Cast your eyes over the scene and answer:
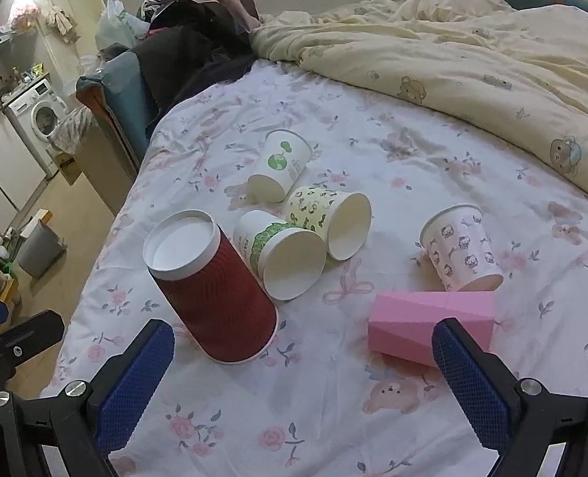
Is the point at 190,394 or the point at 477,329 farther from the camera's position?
the point at 190,394

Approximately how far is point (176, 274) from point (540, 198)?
1.280 ft

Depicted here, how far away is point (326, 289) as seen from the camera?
0.996 ft

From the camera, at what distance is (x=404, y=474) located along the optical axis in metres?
0.159

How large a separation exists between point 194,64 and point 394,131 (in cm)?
75.2

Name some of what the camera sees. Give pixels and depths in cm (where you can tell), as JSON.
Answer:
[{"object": "kitty-print cup", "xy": [462, 246], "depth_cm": 23.4}, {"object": "pink faceted cup", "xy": [428, 327]}, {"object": "red ribbed paper cup", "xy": [212, 291], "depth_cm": 21.1}, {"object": "cream bear-print duvet", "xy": [519, 72], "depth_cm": 39.5}]

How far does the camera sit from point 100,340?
28.3 centimetres

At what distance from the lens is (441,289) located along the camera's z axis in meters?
0.268

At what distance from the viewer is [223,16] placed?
0.954m

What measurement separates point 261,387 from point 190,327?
0.258ft

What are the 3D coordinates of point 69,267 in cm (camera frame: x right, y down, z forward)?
(-103.3, 13.6, 117.8)

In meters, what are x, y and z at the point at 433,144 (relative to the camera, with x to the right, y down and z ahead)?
(0.198, -0.134, 0.403)

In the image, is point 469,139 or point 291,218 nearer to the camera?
point 291,218

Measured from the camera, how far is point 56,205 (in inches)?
65.47

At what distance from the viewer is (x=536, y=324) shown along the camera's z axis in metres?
0.208

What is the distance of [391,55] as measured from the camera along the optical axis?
500 mm

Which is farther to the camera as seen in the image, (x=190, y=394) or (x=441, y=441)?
(x=190, y=394)

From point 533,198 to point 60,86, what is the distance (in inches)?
128.91
